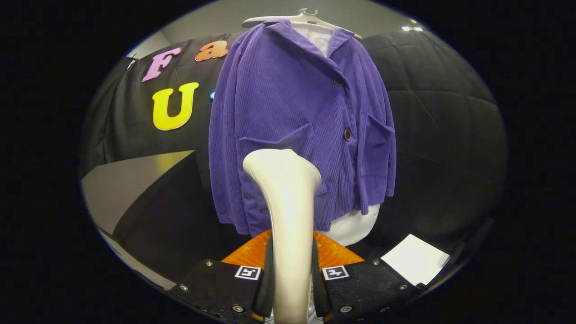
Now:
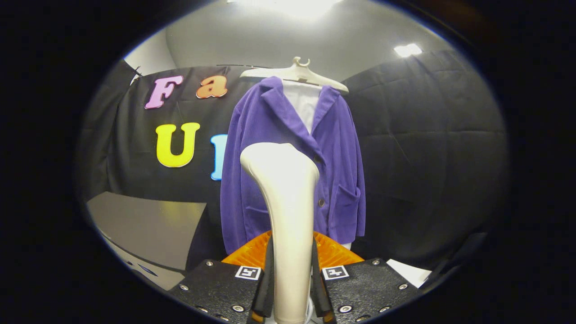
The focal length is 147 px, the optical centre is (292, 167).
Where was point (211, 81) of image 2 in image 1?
[211, 46]
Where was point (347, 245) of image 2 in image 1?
[375, 207]
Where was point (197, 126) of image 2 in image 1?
[195, 85]
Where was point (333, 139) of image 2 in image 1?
[354, 68]
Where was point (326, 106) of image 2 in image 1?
[341, 39]
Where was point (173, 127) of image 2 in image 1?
[170, 90]
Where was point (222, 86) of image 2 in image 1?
[222, 48]
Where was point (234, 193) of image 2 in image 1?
[226, 123]
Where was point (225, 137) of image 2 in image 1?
hidden
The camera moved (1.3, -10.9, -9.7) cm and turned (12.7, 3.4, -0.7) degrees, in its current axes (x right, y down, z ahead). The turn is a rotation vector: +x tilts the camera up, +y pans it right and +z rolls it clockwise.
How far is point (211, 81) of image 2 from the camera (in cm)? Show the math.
Same point in image 1: (211, 46)
Lens distortion: too large to triangulate
Estimated depth ≈ 77.6 cm
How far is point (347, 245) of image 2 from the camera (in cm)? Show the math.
Same point in image 1: (375, 207)
Lens distortion: too large to triangulate
Estimated depth ≈ 42.6 cm
